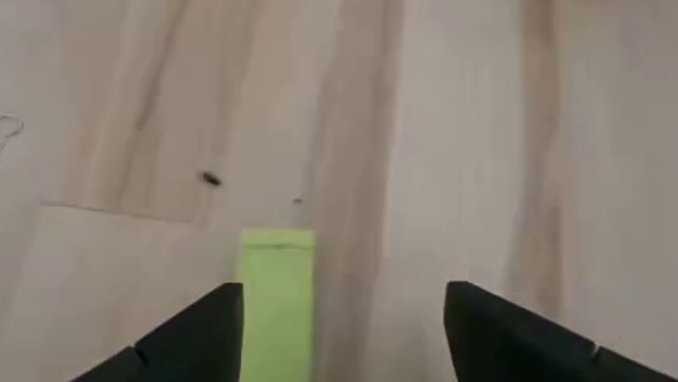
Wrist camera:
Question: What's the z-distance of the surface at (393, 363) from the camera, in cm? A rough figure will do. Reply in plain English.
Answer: Measured from the camera, the surface at (393, 363) is 13 cm away.

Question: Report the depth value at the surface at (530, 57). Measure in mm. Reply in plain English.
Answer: In camera coordinates, the surface at (530, 57) has a depth of 166 mm.

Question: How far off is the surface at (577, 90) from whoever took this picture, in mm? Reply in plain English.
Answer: The surface at (577, 90) lies at roughly 162 mm from the camera.

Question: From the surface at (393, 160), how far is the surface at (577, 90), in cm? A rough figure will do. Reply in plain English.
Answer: The distance of the surface at (393, 160) from the surface at (577, 90) is about 6 cm.

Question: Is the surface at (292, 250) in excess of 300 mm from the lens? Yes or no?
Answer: no

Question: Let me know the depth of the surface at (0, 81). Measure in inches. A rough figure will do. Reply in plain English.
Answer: From where the picture was taken, the surface at (0, 81) is about 6 in away.

